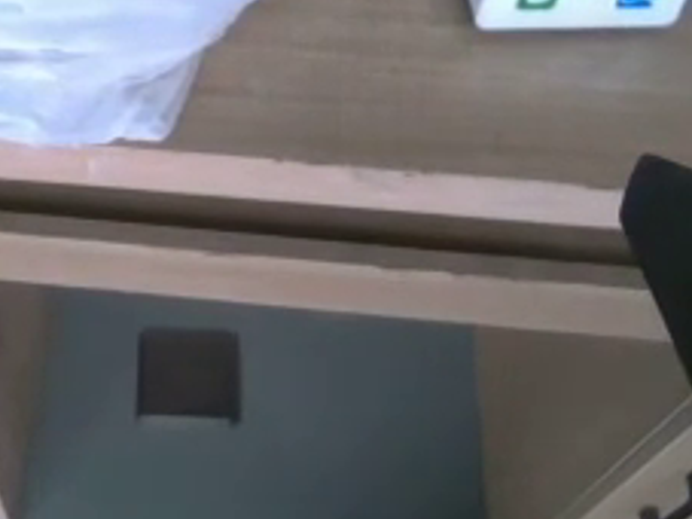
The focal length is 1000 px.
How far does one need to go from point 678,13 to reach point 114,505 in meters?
0.76

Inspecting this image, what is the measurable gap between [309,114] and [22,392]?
64.3 centimetres

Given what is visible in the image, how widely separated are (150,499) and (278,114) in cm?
71.3

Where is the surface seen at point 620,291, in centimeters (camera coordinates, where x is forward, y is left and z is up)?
(53.3, -13.2, -1.6)

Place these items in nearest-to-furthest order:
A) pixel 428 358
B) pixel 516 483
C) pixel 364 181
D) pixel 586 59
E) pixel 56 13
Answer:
pixel 56 13
pixel 364 181
pixel 586 59
pixel 516 483
pixel 428 358

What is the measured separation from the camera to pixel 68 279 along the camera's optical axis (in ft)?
1.75

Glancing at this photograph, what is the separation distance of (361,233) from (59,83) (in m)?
0.20

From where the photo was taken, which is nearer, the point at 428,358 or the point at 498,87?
the point at 498,87

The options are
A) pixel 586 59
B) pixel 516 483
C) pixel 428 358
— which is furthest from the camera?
pixel 428 358

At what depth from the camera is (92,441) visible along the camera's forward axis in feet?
3.51

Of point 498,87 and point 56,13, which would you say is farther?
point 498,87

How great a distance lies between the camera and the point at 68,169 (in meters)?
0.42

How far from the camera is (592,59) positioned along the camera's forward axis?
486 millimetres

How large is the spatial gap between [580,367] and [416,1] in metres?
0.48

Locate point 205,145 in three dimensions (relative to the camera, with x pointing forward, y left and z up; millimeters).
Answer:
(420, 59, 48)

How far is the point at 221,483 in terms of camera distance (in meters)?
1.07

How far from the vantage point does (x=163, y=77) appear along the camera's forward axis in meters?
0.42

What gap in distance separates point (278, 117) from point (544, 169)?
4.43 inches

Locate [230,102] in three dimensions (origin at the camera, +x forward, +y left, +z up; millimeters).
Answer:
(435, 50, 68)

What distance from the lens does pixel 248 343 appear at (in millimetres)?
1170

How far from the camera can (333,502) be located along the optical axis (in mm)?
1086

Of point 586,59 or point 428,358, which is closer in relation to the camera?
point 586,59

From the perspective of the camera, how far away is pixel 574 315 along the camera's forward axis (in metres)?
0.56
